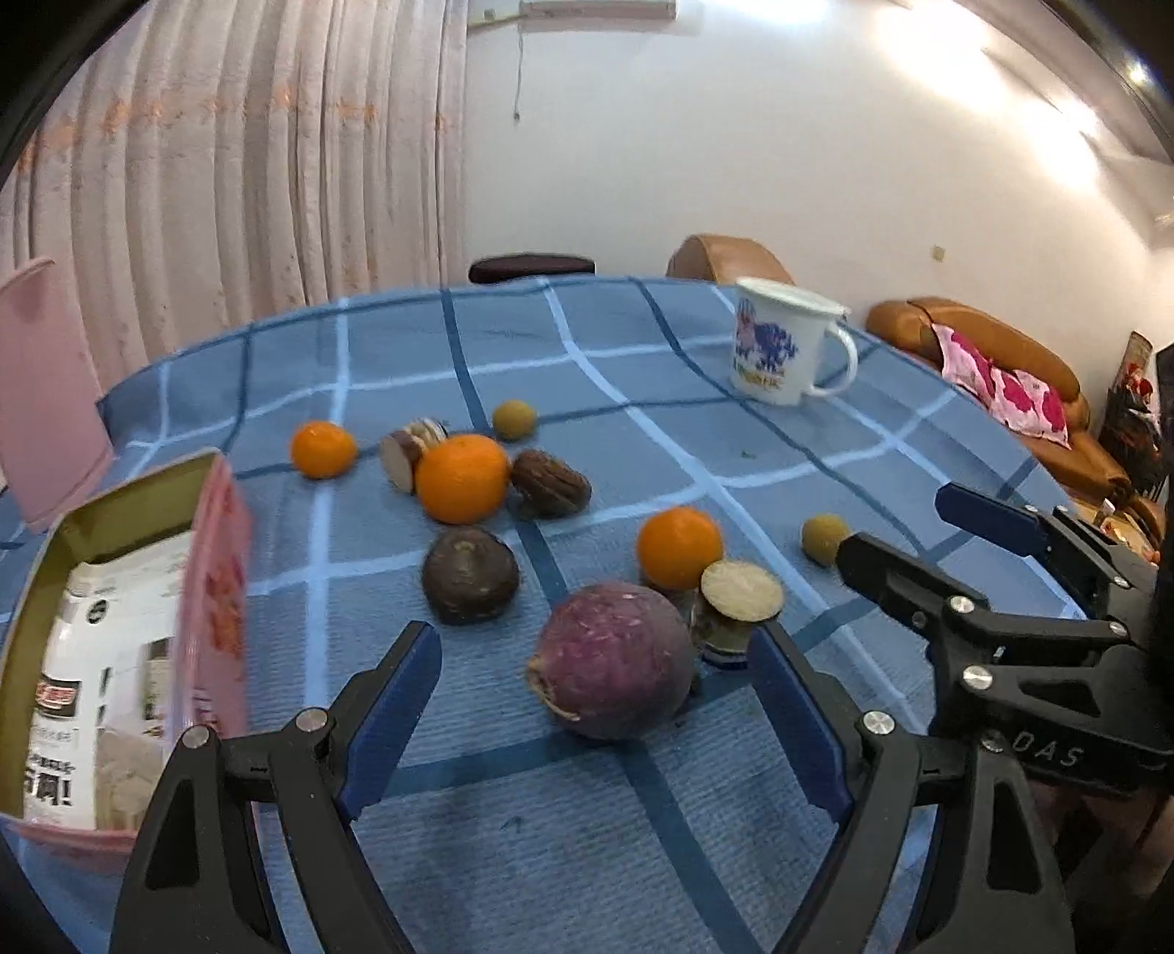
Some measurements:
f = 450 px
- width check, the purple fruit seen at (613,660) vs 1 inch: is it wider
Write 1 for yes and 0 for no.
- 1
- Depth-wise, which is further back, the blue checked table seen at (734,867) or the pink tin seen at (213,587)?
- the pink tin
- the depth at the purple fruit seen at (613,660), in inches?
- 4.5 inches
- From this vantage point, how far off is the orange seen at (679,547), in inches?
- 6.9 inches
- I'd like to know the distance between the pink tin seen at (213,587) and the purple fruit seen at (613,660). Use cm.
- 16.0 centimeters
